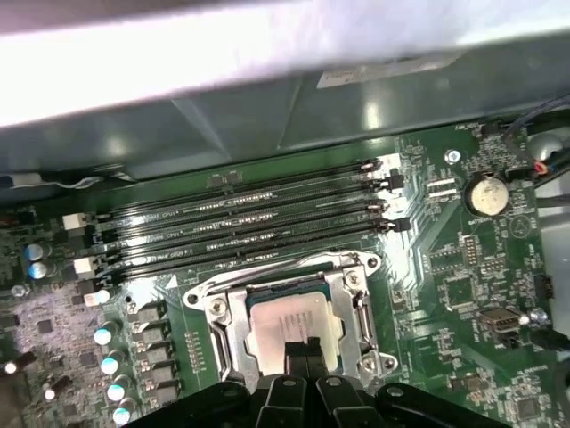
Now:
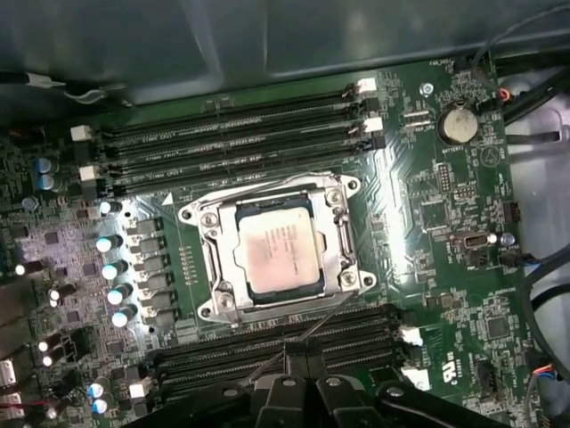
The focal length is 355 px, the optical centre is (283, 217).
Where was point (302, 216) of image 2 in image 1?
[318, 301]
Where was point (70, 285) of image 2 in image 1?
[67, 377]
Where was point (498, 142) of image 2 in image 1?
[529, 211]
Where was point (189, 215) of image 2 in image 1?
[195, 299]
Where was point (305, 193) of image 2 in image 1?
[322, 274]
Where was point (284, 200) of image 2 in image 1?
[299, 281]
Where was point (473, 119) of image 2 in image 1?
[503, 189]
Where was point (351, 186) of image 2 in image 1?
[371, 264]
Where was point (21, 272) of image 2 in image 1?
[12, 370]
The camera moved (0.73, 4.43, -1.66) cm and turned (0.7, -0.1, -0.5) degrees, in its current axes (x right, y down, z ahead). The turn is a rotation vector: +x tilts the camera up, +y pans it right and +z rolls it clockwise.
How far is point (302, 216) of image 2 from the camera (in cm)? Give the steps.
Match in image 1: (318, 301)
Lens distortion: small
Corrected for the turn = (318, 301) rotated by (-0.7, 0.1, 0.5) degrees = (318, 306)
Parallax in y = 306 - 216 = 90 px
Pixels from centre = 306 - 217 = 89 px
Depth = (focal length * move down - pixels from centre * move ahead) / parallax = (355 * 4.43 - 89 * (-1.66)) / 90 = (1572.65 - (-147.74)) / 90 = 1720.39 / 90 = 19.1 cm
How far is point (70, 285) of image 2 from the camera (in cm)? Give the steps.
Match in image 1: (67, 377)
Lens distortion: small
Corrected for the turn = (67, 377) rotated by (-0.7, 0.1, 0.5) degrees = (65, 380)
Parallax in y = 380 - 285 = 95 px
Pixels from centre = 380 - 217 = 163 px
Depth = (focal length * move down - pixels from centre * move ahead) / parallax = (355 * 4.43 - 163 * (-1.66)) / 95 = (1572.65 - (-270.58)) / 95 = 1843.23 / 95 = 19.4 cm
